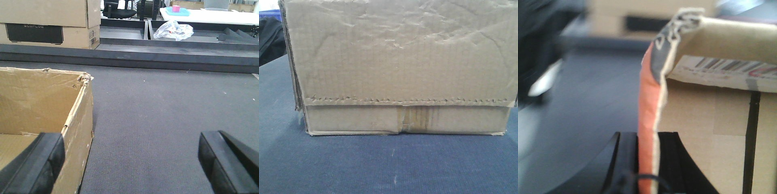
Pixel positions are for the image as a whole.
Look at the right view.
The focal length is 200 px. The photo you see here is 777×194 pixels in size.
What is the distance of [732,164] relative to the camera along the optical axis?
22.6cm

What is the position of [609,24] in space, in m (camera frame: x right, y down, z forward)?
(-0.125, -0.233, 0.739)

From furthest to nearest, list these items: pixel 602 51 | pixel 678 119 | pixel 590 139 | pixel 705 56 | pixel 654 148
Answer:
1. pixel 602 51
2. pixel 590 139
3. pixel 678 119
4. pixel 705 56
5. pixel 654 148

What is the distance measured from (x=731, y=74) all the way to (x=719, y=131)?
3.91 inches

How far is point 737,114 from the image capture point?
0.229m

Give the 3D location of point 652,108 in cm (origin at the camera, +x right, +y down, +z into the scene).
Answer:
(0.4, 0.8, 8.1)

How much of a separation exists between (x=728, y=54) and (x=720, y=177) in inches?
6.68

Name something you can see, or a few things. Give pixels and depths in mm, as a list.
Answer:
- red-printed brown cardboard carton [708,117]: 218 mm
- white barcode label [721,68]: 130 mm

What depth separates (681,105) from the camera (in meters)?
0.212

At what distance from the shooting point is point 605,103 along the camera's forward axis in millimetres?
611

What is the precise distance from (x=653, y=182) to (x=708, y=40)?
0.214 ft

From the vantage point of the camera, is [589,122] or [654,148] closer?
[654,148]

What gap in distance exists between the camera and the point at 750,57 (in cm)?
10.8

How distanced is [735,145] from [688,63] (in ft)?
0.496

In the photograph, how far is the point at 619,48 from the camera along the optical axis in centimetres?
74.1

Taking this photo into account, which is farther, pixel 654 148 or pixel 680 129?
pixel 680 129

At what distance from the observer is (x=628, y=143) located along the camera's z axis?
0.090 metres

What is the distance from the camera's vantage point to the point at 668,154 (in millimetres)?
79
